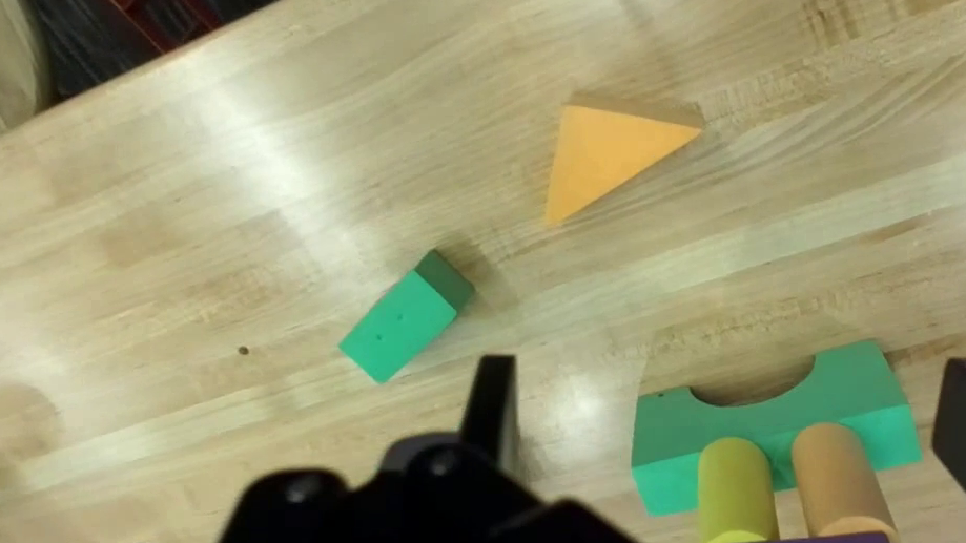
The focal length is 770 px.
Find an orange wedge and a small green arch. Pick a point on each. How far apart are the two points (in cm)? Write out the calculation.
Orange wedge: at (603, 155), depth: about 40.2 cm
Small green arch: at (401, 326), depth: about 45.8 cm
Gap in the image plane: about 15.0 cm
Depth gap = 45.8 - 40.2 = 5.6 cm
Straight-line distance = sqrt(gap in the image plane^2 + depth gap^2) = sqrt(15.0^2 + 5.6^2) = 16.0 cm
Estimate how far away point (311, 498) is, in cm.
10.3
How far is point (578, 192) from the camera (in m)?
0.412
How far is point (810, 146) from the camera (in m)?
0.426
